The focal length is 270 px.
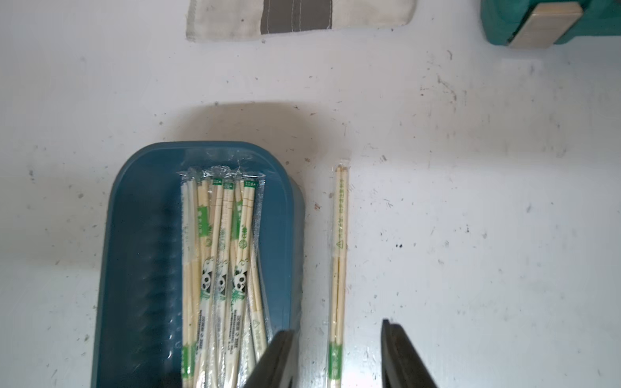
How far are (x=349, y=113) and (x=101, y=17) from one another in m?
0.334

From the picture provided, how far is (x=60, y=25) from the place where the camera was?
365 millimetres

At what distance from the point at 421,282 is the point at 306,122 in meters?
0.176

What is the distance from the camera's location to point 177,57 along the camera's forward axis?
310mm

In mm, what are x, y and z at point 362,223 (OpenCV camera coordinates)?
(49, 25, 241)

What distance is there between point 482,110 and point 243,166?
8.64 inches

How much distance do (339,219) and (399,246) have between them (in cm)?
5.7

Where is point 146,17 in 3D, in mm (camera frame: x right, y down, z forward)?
(-190, -193, 330)

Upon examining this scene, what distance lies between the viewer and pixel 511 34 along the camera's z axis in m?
0.205

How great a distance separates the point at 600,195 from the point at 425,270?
0.149 meters

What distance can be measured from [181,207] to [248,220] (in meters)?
0.078

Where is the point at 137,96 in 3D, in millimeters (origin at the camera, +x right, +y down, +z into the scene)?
(-196, -104, 324)

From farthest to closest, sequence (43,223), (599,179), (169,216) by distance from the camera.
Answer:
1. (43,223)
2. (169,216)
3. (599,179)

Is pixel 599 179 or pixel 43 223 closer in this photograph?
pixel 599 179

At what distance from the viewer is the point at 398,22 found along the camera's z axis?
242 millimetres

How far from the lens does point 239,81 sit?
28.9 centimetres

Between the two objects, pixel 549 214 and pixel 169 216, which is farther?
pixel 169 216

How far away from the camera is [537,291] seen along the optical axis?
0.199 meters

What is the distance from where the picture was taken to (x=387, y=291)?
23.1 centimetres

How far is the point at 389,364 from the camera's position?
0.082 m

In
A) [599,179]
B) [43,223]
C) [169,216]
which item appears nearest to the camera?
[599,179]

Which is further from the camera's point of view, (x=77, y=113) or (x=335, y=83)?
(x=77, y=113)

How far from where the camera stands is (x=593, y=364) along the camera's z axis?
7.26 inches
